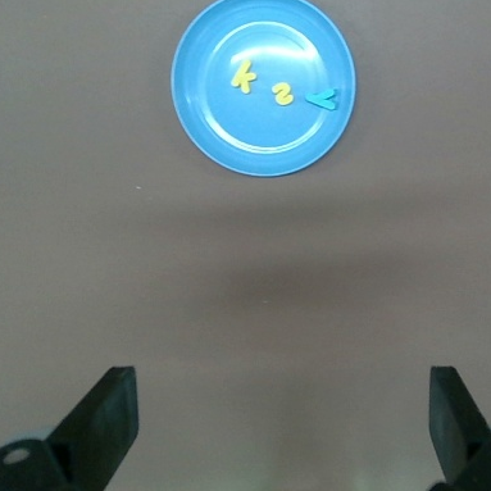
> How far does the blue plate @ [263, 80] sit to either side of the jaws? Measure in centimetres. Answer in JSON. Positive means right.
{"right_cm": -5.0}
> To aim straight at the blue plate @ [263, 80], how far up or down in the end effector's frame should the gripper travel? Measure in centimetres. Answer in JSON. Positive means up.
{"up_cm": 14.8}
> The blue plate @ [263, 80] — how far ahead of the fingertips along the approach axis? Measure in centimetres. Answer in JSON.
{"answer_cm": 40.3}
